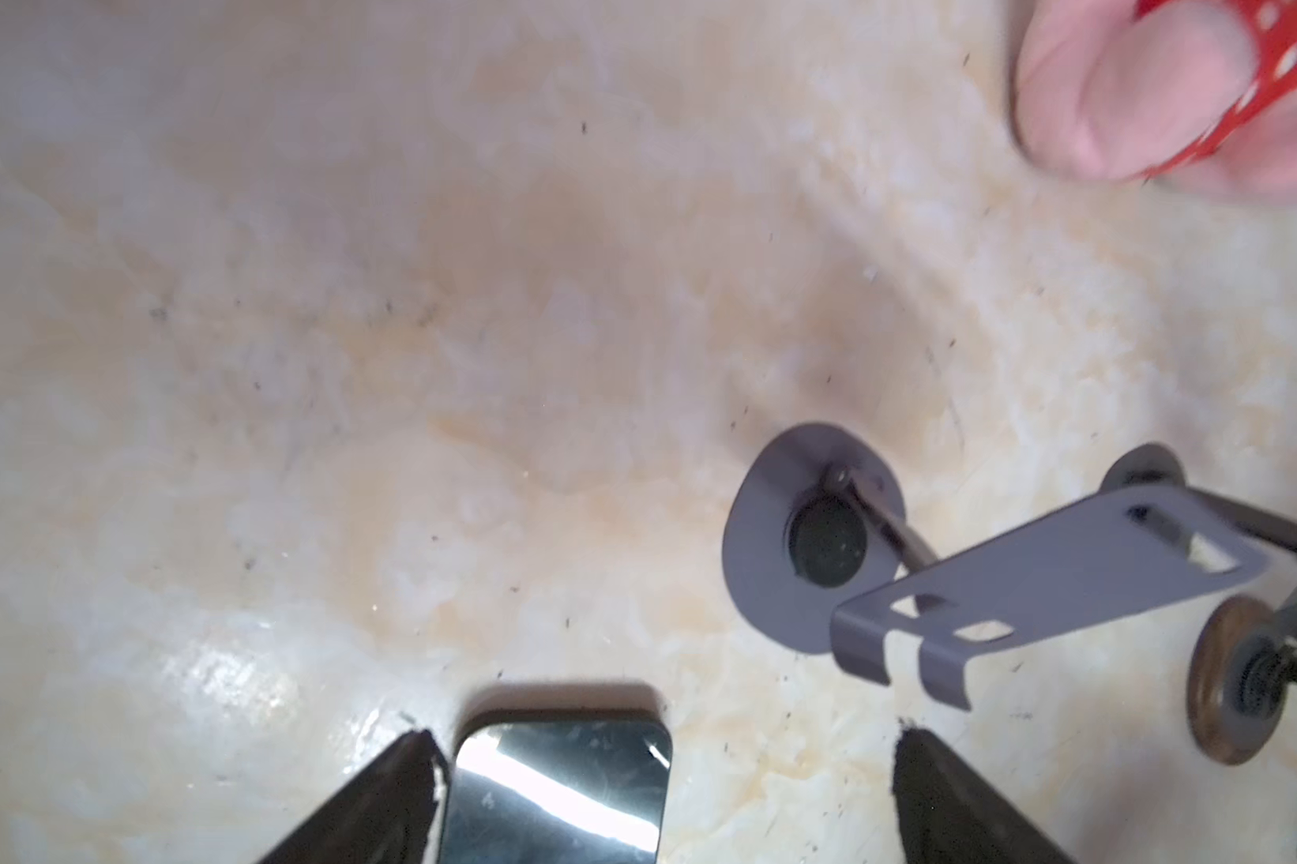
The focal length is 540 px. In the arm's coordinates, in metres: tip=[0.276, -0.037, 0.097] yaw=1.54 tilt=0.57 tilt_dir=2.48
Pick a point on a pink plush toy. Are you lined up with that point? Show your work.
Pink plush toy: pixel (1262, 120)
Where the gripper would land: (560, 618)
Offset right in the image ~ 0.254 m
Offset up in the image ~ 0.171 m
Image right, in the arm's axes = (cos(yaw), sin(yaw)) = (cos(1.54), sin(1.54)) = (0.031, 1.000)
Image up, in the arm's axes = (-sin(yaw), cos(yaw)) = (-1.000, 0.031)
Move = offset right * image right + offset up * image up = 0.254 * (0.031, 1.000) + 0.171 * (-1.000, 0.031) = (-0.163, 0.259) m
New position = tip + move = (0.276, -0.037) + (-0.163, 0.259) = (0.113, 0.222) m
Length of the move = sqrt((-0.163)**2 + 0.259**2) = 0.306 m
Lined up (within 0.02 m)? 0.306 >= 0.02, so no
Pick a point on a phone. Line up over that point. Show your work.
Phone: pixel (562, 782)
Where the gripper would land: (560, 618)
Offset right in the image ~ -0.001 m
Offset up in the image ~ -0.048 m
Image right, in the arm's axes = (cos(yaw), sin(yaw)) = (cos(1.54), sin(1.54)) = (0.031, 1.000)
Image up, in the arm's axes = (-sin(yaw), cos(yaw)) = (-1.000, 0.031)
Move = offset right * image right + offset up * image up = -0.001 * (0.031, 1.000) + (-0.048) * (-1.000, 0.031) = (0.048, -0.002) m
New position = tip + move = (0.276, -0.037) + (0.048, -0.002) = (0.324, -0.039) m
Length of the move = sqrt(0.048**2 + (-0.002)**2) = 0.048 m
Lined up already (within 0.02 m)? 0.048 >= 0.02, so no
